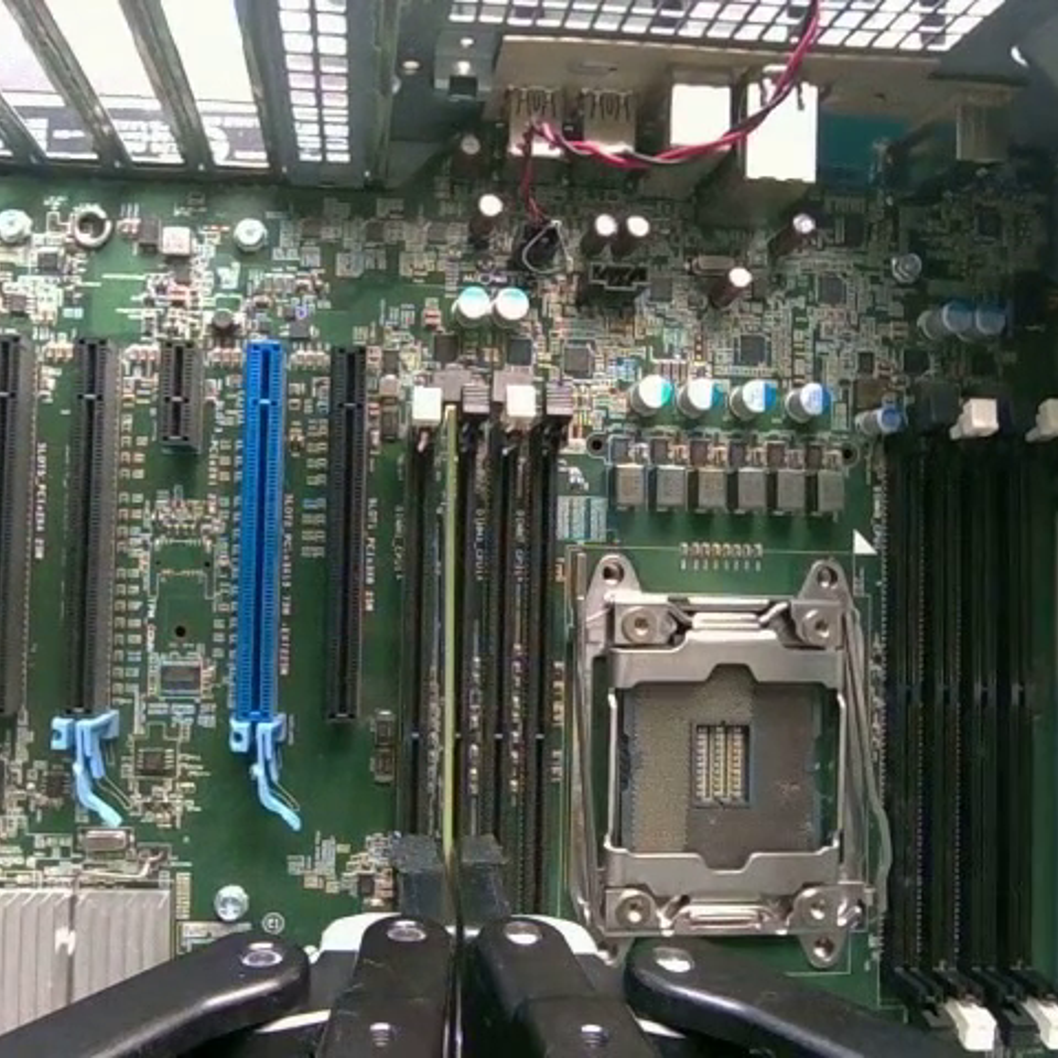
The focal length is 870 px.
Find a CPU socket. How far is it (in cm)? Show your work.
Position in the image: (719, 761)
Edges: (727, 934), (732, 599)
Apparent size = sqrt((732 - 727)^2 + (934 - 599)^2) = 335 px
Physical size ≈ 8.3 cm
Distance = focal length * physical size / apparent size = 870 * 8.3 / 335 = 21.6 cm
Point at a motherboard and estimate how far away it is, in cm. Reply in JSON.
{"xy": [759, 289], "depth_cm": 22.6}
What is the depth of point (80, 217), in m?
0.215
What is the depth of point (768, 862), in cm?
21.6
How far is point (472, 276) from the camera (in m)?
0.222
